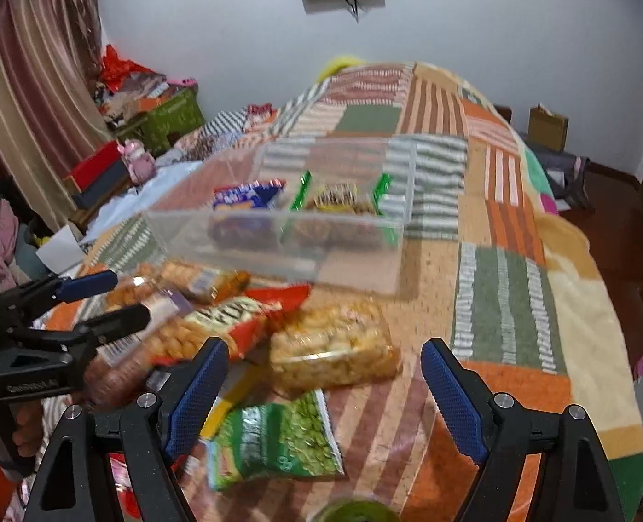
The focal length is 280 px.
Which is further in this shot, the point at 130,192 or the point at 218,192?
the point at 130,192

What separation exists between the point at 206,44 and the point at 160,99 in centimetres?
44.2

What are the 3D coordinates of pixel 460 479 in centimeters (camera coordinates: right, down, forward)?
(8.0, 12.5, 11.3)

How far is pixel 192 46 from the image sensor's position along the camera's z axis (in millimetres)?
1278

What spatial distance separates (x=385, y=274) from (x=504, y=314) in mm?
101

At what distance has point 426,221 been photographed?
0.278 m

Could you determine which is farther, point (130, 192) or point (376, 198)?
point (130, 192)

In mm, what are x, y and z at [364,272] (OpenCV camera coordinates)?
(33, 8, 218)

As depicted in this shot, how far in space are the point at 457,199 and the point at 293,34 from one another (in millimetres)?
1484

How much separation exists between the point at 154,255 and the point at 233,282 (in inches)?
6.91

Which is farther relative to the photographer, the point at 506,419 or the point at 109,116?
the point at 109,116

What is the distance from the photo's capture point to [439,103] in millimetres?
464

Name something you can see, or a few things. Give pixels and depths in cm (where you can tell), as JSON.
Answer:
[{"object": "red bag", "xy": [235, 318], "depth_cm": 16.6}, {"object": "yellow snack bag", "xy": [336, 347], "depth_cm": 15.8}, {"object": "green pea bag", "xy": [281, 438], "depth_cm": 13.3}, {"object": "clear plastic bin", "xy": [359, 268]}, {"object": "green-edged snack pack", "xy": [340, 197], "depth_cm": 24.7}, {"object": "blue biscuit bag", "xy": [247, 194], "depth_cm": 29.8}]

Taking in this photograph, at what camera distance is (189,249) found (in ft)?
0.882

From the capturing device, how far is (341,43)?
3.863ft

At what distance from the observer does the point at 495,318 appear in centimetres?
18.0

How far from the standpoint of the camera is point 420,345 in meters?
0.179

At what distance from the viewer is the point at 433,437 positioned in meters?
0.134
